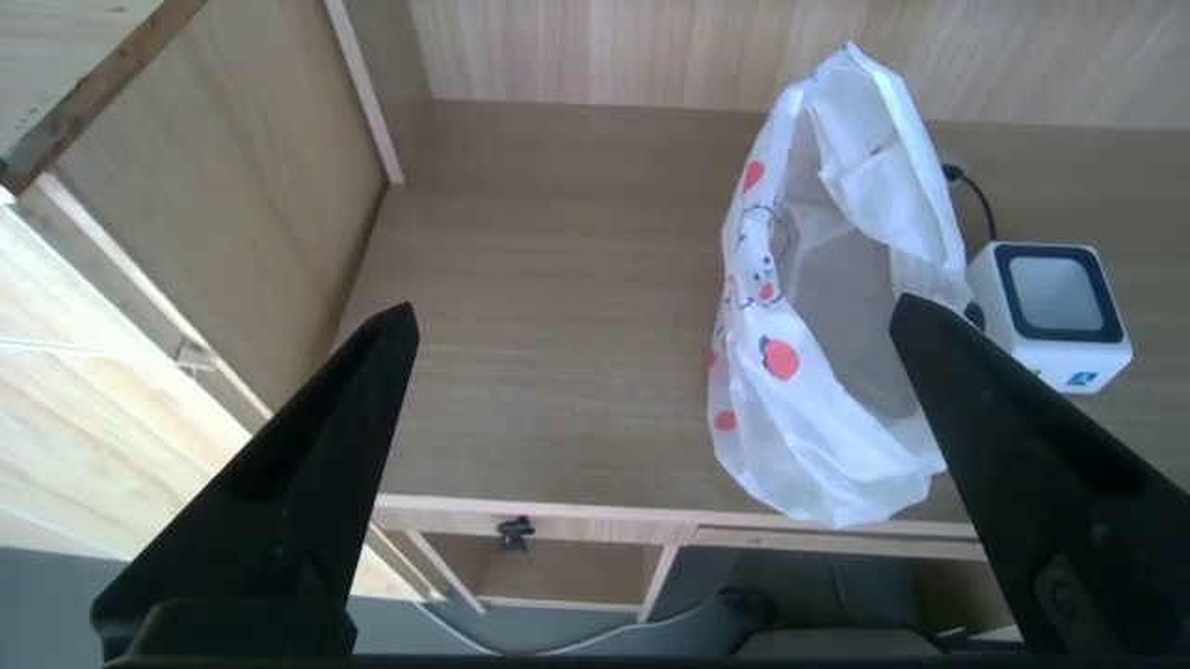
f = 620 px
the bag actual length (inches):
13.1
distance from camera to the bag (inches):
21.5
